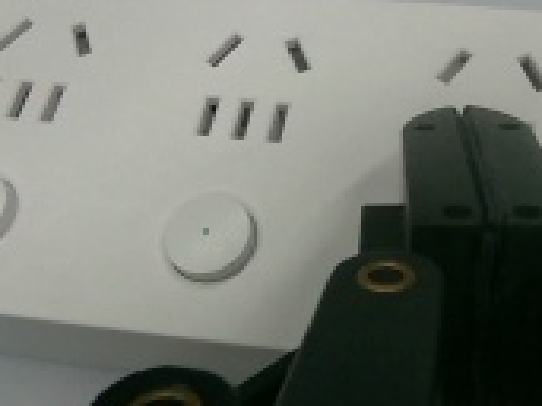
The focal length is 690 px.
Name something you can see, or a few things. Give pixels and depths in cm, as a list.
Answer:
- power strip [134, 141]: 13.0 cm

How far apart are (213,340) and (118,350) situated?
0.025 m

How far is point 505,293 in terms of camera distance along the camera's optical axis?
0.080 meters

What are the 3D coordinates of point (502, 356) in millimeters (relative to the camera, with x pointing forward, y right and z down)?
(82, 29, 19)

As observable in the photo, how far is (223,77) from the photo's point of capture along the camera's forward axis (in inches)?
5.21

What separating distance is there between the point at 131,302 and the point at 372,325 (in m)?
0.056

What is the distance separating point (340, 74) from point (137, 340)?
58mm

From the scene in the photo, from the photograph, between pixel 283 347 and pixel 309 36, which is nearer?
pixel 283 347

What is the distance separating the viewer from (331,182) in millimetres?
117

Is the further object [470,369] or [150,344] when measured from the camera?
[150,344]

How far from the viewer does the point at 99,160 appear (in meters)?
0.130

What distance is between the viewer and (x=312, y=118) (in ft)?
0.406

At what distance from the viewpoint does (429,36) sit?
0.413 ft

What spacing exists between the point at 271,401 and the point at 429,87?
6.9cm

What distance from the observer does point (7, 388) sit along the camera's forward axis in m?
0.147

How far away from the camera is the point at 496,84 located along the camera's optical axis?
11.8cm

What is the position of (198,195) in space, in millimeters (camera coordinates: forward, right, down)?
(121, -12, -1)

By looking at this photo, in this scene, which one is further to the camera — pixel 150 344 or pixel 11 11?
pixel 11 11
